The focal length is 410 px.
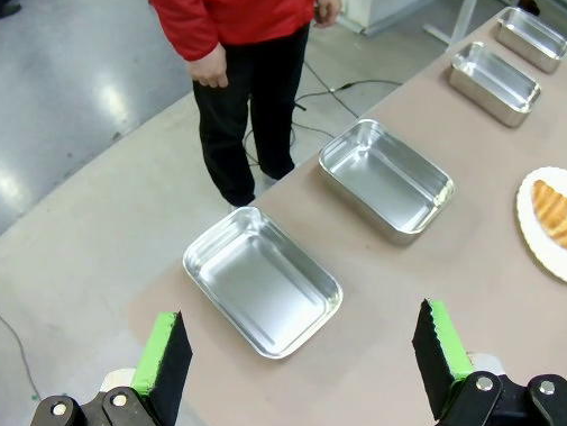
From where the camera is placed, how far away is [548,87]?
75.3 cm

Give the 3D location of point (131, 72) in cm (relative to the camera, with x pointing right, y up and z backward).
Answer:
(-82.6, 76.9, -203.8)

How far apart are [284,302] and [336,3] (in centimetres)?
79.8

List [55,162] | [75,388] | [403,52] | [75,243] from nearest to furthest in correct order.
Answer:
[75,388] → [75,243] → [55,162] → [403,52]

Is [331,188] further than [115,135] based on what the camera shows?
No

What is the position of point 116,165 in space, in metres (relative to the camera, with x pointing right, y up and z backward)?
(-0.756, 0.213, -1.732)

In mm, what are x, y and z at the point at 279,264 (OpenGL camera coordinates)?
(-6, -70, -554)

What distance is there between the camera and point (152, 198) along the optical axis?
1.648m

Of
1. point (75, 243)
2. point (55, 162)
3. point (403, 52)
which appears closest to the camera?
point (75, 243)

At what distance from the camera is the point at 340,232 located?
580 mm

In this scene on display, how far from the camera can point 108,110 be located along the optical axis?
190.3 cm

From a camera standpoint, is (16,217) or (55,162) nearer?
(16,217)

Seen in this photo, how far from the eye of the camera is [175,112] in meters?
1.878

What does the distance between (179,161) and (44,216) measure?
668mm

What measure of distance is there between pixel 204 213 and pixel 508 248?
1.244m

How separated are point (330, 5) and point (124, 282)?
1201mm

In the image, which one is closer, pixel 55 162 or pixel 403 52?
pixel 55 162

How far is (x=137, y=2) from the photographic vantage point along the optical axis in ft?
7.888

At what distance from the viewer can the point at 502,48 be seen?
80.5 cm

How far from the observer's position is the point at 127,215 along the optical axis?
5.280 ft

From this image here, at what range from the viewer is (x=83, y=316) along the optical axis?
4.576 ft

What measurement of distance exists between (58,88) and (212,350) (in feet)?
6.930

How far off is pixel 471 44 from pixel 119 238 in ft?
4.626
